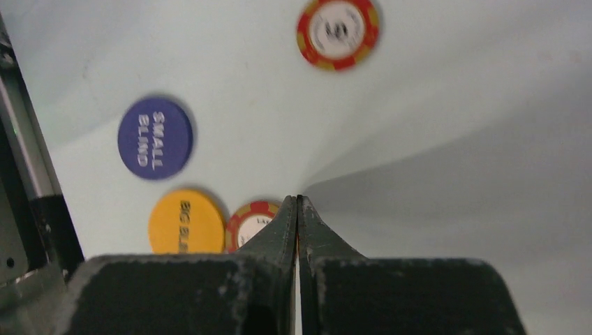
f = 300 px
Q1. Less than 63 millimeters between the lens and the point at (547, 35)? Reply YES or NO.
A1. NO

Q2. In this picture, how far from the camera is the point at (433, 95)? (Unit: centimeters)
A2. about 13.7 centimeters

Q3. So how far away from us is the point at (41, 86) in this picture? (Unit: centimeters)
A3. about 19.0 centimeters

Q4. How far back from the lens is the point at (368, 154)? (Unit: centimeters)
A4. about 14.5 centimeters

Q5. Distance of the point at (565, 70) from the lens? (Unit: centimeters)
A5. about 12.5 centimeters

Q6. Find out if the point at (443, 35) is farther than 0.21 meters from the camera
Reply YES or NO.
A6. NO

